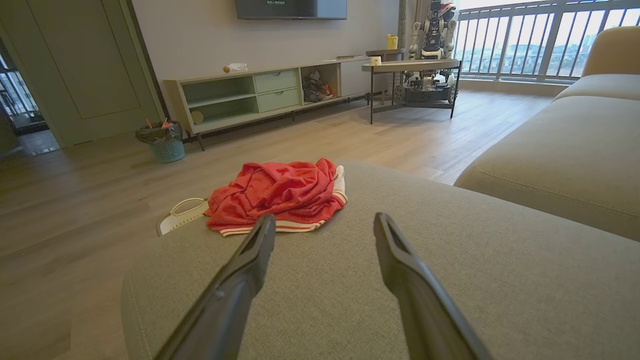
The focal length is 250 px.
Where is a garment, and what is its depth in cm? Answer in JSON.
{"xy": [280, 192], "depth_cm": 34.9}
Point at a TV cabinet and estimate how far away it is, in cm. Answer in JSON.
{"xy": [260, 94], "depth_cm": 191.6}
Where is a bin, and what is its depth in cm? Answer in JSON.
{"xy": [162, 142], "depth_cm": 153.7}
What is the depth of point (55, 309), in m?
0.677
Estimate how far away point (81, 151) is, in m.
2.115
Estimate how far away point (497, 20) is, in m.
2.660
